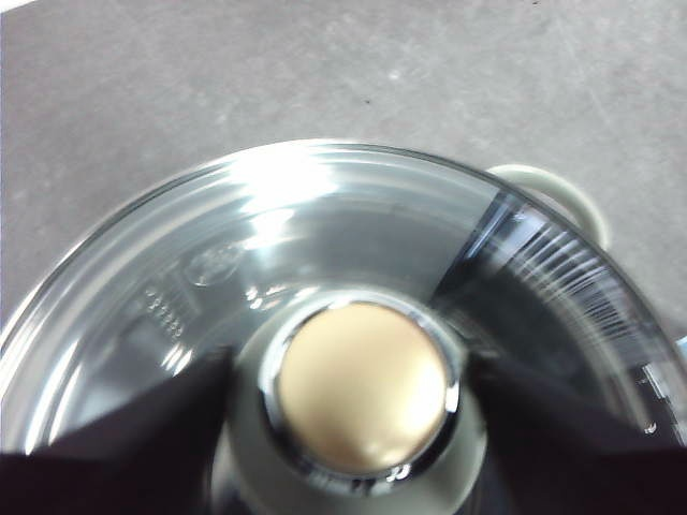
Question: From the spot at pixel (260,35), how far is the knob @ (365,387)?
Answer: approx. 16.5 inches

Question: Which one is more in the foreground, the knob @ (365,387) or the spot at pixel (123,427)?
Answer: the spot at pixel (123,427)

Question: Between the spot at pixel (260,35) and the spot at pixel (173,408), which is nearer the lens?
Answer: the spot at pixel (173,408)

